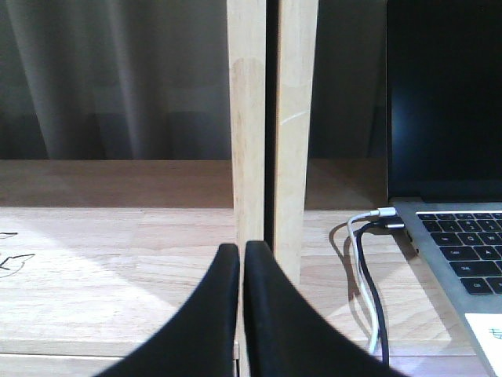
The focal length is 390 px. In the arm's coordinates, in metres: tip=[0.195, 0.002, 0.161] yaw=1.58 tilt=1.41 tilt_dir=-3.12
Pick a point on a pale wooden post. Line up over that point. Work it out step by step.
Pale wooden post: pixel (296, 15)
Going straight down, the gripper lands: below the image
Offset right in the image ≈ 0.027 m
Offset up in the image ≈ 0.107 m
Image right, in the arm's axes = (cos(yaw), sin(yaw)) = (cos(1.58), sin(1.58)) = (-0.009, 1.000)
Image up, in the arm's axes = (-sin(yaw), cos(yaw)) = (-1.000, -0.009)
Move = offset right * image right + offset up * image up = 0.027 * (-0.009, 1.000) + 0.107 * (-1.000, -0.009) = (-0.107, 0.026) m
Goal = tip + move = (0.195, 0.002) + (-0.107, 0.026) = (0.088, 0.028) m
Length of the move = sqrt((-0.107)^2 + 0.026^2) = 0.110 m
Lined up before moving (within 0.02 m)? 0.110 >= 0.02, so no
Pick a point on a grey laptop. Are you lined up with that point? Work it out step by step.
Grey laptop: pixel (443, 43)
Going straight down, the gripper lands: below the image
Offset right in the image ≈ 0.211 m
Offset up in the image ≈ 0.327 m
Image right, in the arm's axes = (cos(yaw), sin(yaw)) = (cos(1.58), sin(1.58)) = (-0.009, 1.000)
Image up, in the arm's axes = (-sin(yaw), cos(yaw)) = (-1.000, -0.009)
Move = offset right * image right + offset up * image up = 0.211 * (-0.009, 1.000) + 0.327 * (-1.000, -0.009) = (-0.329, 0.208) m
Goal = tip + move = (0.195, 0.002) + (-0.329, 0.208) = (-0.134, 0.210) m
Length of the move = sqrt((-0.329)^2 + 0.208^2) = 0.389 m
Lined up (within 0.02 m)? 0.389 >= 0.02, so no
